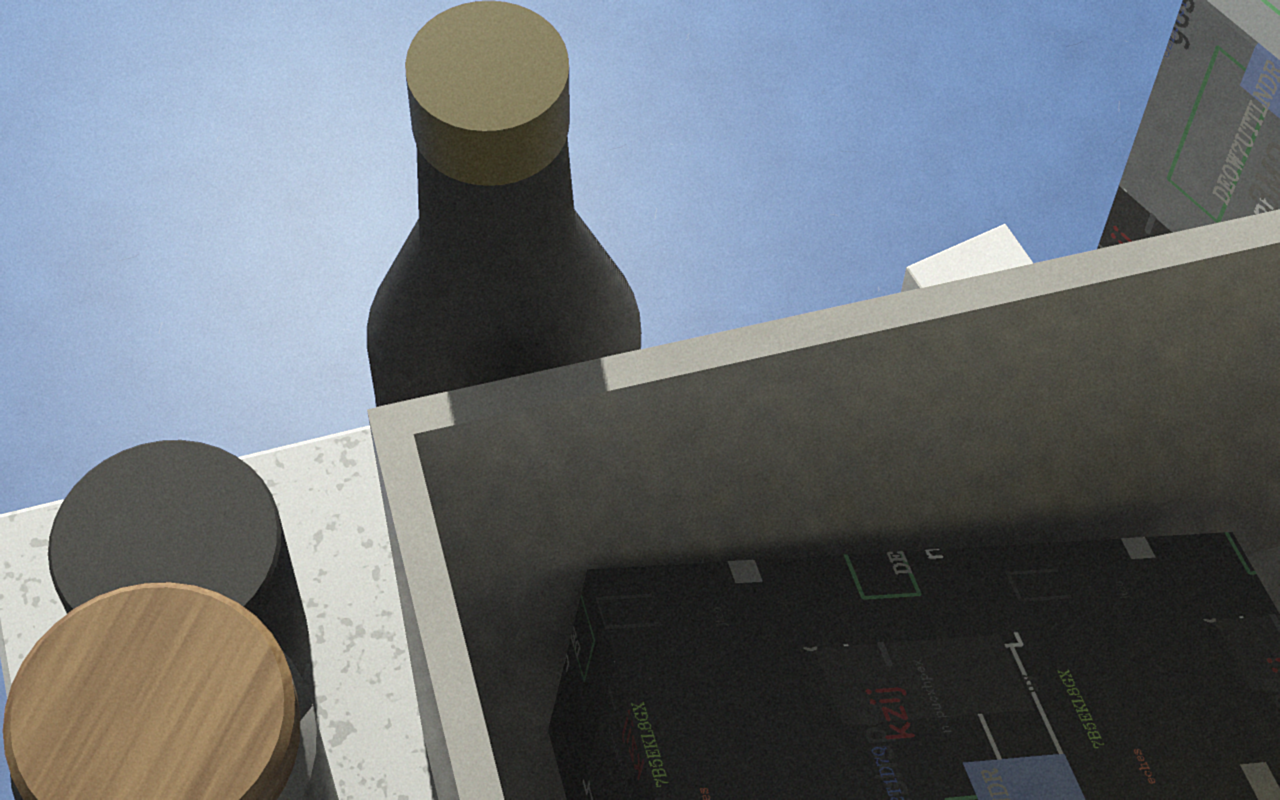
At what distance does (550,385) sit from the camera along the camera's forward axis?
0.456 meters

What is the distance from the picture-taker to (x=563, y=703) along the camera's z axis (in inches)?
21.32

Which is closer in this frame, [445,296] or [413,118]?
[413,118]

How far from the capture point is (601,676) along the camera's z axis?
510mm

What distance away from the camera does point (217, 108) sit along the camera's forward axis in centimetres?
171.0

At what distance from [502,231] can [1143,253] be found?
135mm

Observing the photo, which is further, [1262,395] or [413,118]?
[1262,395]

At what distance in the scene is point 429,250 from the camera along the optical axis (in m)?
0.457

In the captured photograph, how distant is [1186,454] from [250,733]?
0.777 feet

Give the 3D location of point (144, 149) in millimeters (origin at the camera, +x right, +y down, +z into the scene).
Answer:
(-365, -185, 1690)

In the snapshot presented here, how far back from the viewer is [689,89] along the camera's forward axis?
1727mm

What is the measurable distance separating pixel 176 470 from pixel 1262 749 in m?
0.265

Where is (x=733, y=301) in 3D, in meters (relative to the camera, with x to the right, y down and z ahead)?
(0.067, -0.070, 1.634)

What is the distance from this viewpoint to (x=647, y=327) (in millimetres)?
1621

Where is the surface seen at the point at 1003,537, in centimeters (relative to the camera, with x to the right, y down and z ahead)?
(9.1, 3.4, 57.2)

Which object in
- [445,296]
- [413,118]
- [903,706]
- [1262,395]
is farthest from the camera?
[1262,395]

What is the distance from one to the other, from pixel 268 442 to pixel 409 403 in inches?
44.73

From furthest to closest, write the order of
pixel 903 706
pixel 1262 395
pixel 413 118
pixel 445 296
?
pixel 1262 395, pixel 903 706, pixel 445 296, pixel 413 118

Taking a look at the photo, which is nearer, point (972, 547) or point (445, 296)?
point (445, 296)

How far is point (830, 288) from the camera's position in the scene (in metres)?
1.640

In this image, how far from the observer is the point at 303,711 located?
1.610 ft

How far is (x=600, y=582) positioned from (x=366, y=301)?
113.3 centimetres

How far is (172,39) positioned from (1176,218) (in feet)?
4.249
